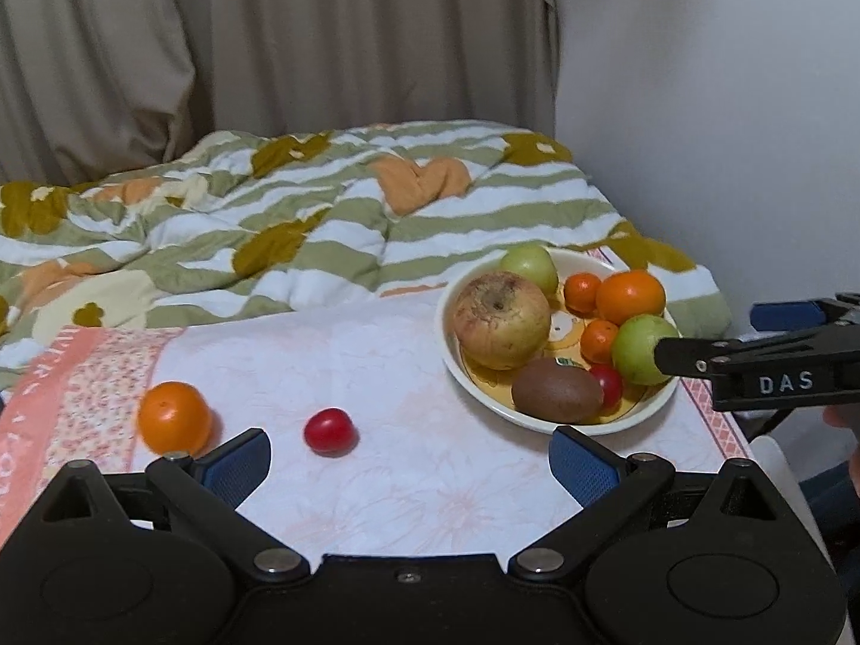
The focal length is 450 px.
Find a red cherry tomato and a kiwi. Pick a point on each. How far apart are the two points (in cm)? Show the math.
Red cherry tomato: at (328, 431), depth ≈ 29.0 cm
Kiwi: at (556, 389), depth ≈ 27.5 cm
Gap across the image ≈ 15.1 cm
Depth gap = 29.0 − 27.5 = 1.5 cm
Distance = √(gap across the image² + depth gap²) = √(15.1² + 1.5²) = 15.2 cm
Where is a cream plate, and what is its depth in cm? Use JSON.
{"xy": [469, 386], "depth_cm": 29.6}
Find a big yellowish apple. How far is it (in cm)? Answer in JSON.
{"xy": [499, 321], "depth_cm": 30.1}
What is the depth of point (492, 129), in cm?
116.3
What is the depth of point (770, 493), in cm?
7.0
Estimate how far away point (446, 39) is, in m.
1.178
